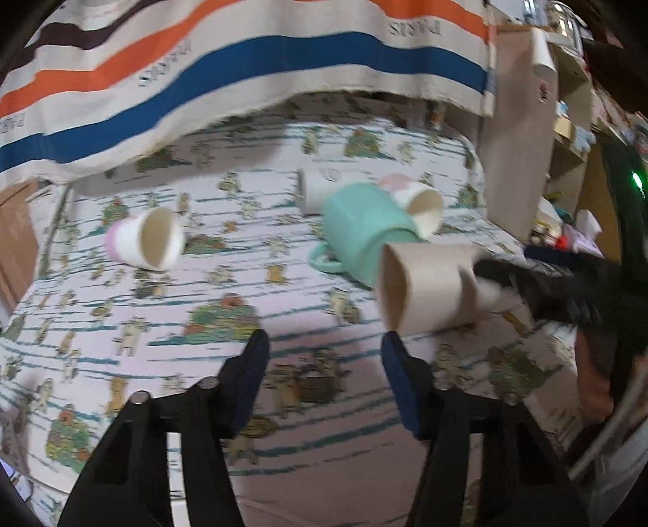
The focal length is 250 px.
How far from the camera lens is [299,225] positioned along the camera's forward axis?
377 mm

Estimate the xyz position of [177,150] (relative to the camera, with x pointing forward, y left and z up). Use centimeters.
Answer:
(34.9, 25.8, 21.3)

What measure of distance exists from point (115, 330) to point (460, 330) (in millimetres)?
344

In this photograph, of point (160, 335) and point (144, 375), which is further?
point (160, 335)

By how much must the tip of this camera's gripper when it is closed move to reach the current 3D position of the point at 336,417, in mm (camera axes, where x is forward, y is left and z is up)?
(16, -9, -63)

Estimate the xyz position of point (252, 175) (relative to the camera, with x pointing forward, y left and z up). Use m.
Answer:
(0.409, 0.126, 0.171)

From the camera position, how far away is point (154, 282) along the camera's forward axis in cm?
24.9

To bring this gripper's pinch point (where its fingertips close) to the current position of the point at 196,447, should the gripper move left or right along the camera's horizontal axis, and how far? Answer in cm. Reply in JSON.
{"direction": "left", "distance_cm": 3.3}

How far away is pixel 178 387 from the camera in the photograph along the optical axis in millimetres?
151

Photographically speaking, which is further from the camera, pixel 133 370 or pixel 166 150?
pixel 166 150

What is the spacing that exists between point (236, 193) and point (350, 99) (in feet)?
1.221

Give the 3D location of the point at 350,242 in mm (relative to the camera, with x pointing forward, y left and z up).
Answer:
(225, -25, 26)

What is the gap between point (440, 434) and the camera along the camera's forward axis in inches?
2.05

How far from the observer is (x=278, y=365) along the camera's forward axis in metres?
0.178

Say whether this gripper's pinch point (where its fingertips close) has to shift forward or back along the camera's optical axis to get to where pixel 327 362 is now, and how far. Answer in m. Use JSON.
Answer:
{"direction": "forward", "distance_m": 0.052}

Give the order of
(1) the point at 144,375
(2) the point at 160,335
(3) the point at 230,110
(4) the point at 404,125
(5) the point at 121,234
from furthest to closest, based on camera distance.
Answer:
(4) the point at 404,125
(3) the point at 230,110
(5) the point at 121,234
(2) the point at 160,335
(1) the point at 144,375

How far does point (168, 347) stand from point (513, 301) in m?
0.382

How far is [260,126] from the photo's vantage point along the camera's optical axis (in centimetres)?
37.3

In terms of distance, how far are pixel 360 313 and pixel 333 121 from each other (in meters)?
0.406

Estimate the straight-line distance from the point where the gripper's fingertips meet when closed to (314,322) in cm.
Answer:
8.7

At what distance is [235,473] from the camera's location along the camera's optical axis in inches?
4.26

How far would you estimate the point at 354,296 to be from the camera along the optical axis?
0.247m

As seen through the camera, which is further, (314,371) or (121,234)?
(121,234)

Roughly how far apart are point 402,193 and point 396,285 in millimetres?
166

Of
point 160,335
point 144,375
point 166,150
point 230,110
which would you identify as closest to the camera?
point 144,375

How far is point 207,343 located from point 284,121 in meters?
0.388

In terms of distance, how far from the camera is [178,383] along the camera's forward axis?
0.504ft
